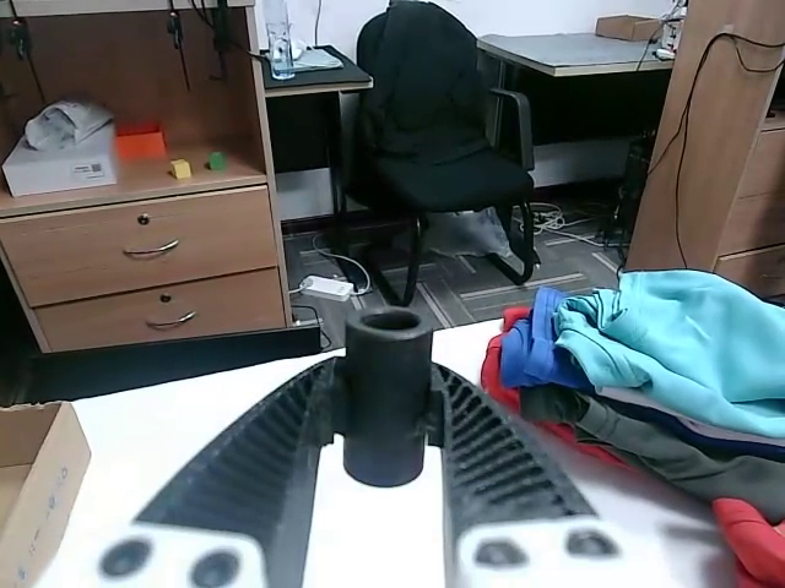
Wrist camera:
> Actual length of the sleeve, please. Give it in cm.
4
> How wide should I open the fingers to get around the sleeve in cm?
2
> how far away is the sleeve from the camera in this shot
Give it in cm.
12
